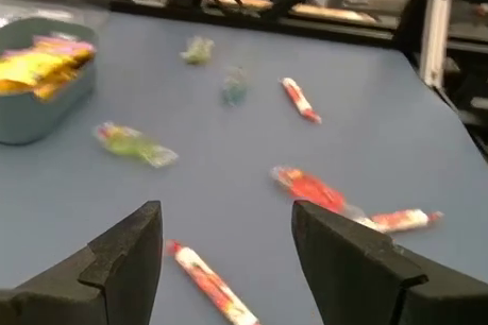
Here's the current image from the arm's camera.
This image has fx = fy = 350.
Tell me how far into the scene the stick at pixel (216,288) sits, measured from the camera. (Unit: inches) Just the number.

8.3

What vertical jog, in the gripper's own frame, puts the fingertips in line with the stick at pixel (216,288), in inches? Just the number. Positive means up.

-3.5

